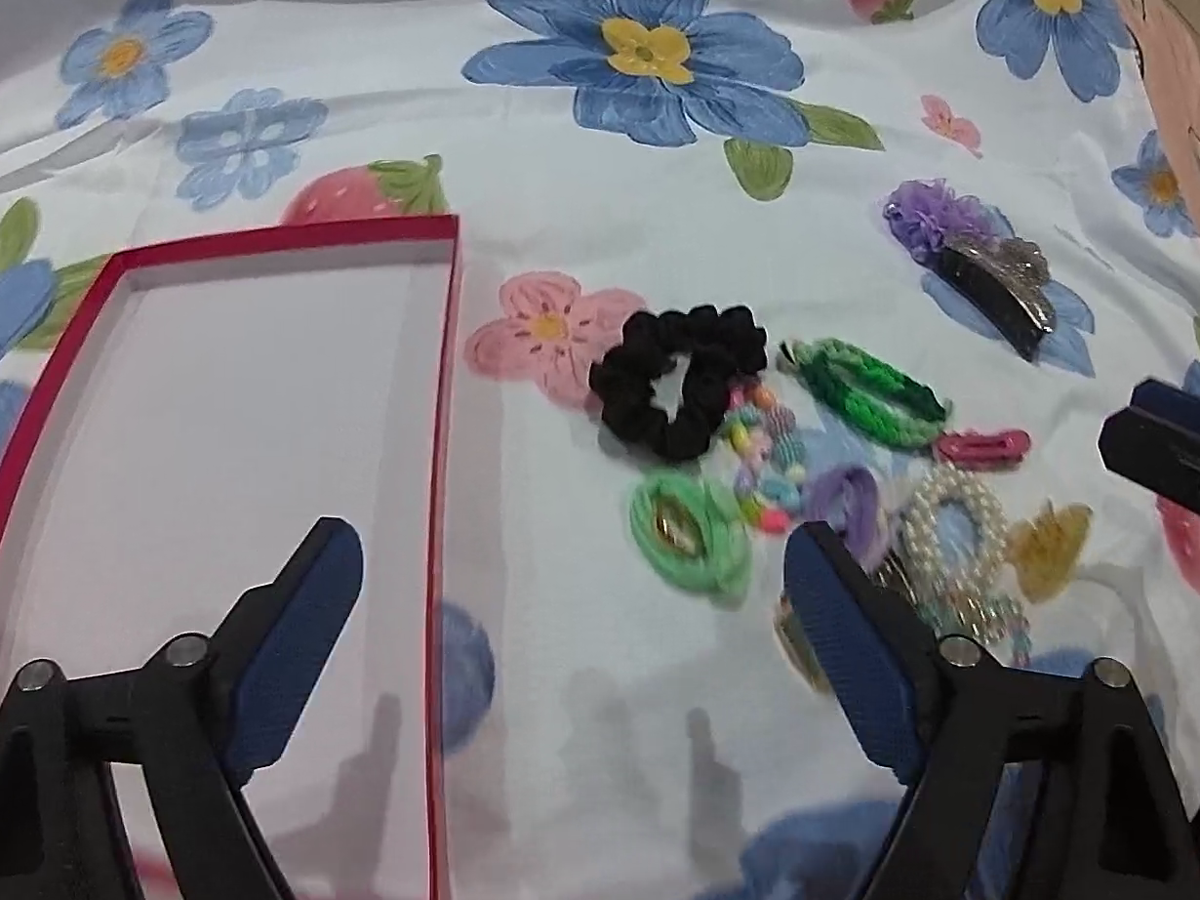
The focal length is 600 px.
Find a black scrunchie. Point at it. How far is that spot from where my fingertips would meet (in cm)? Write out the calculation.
Where the fingertips would meet: pixel (572, 522), depth: about 13.1 cm
Black scrunchie: pixel (723, 346), depth: about 24.6 cm
Ahead = object depth - fingertip depth = 24.6 - 13.1 = 11.5 cm
Right of the fingertips: about 6.3 cm
Down from the fingertips: about -4.3 cm
Total distance = sqrt(ahead^2 + right^2 + down^2) = sqrt(11.5^2 + 6.3^2 + (-4.3)^2) = 13.8 cm
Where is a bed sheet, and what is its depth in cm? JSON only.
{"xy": [658, 16], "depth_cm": 45.2}
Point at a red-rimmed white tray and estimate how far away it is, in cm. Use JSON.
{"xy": [235, 389], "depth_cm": 24.2}
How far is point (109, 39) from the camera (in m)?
0.323
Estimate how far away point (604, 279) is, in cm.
29.2
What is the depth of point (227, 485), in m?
0.212
